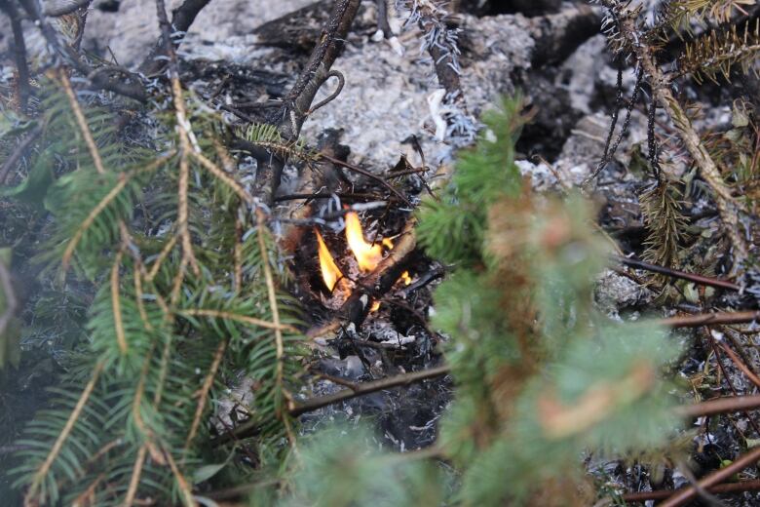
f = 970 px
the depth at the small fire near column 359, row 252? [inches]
roughly 34.8 inches
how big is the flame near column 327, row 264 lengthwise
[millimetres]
roughly 56 millimetres
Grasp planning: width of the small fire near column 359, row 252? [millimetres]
roughly 85 millimetres
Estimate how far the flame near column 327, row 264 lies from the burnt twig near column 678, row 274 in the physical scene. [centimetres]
roughly 32.2 centimetres
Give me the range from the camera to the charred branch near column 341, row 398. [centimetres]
roughly 64.5 centimetres
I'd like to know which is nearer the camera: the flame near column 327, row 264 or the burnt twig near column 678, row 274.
the burnt twig
